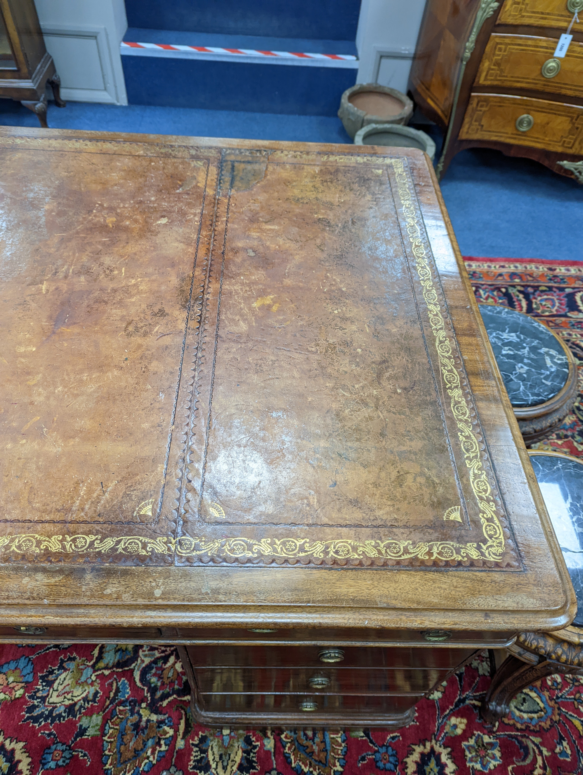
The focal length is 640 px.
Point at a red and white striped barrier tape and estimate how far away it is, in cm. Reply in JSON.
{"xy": [232, 53], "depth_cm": 278.7}
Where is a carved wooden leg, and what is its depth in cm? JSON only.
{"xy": [515, 684], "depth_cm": 138.8}
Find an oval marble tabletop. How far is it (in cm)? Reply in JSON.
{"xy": [525, 356], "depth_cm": 164.5}
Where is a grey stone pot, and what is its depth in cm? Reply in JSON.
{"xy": [395, 137], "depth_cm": 261.7}
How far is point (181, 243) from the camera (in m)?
1.459
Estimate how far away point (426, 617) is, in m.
1.052
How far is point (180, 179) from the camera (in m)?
1.597
